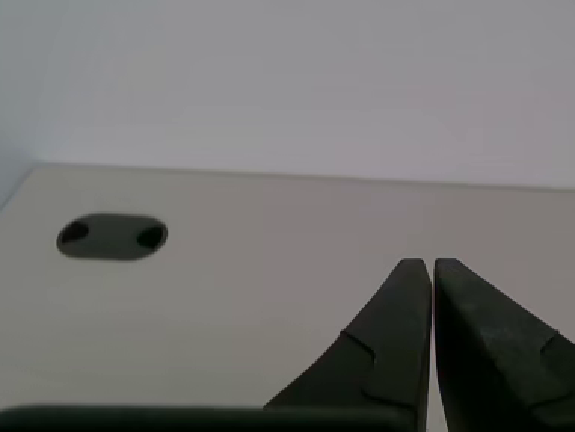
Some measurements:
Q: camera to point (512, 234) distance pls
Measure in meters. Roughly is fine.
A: 0.55 meters
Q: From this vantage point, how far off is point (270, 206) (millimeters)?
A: 601 millimeters
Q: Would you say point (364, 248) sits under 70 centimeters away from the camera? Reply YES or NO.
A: YES
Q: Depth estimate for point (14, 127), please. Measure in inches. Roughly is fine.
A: 24 inches
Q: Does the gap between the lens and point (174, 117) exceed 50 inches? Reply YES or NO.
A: NO
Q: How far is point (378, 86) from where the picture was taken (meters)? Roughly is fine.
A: 0.55 meters
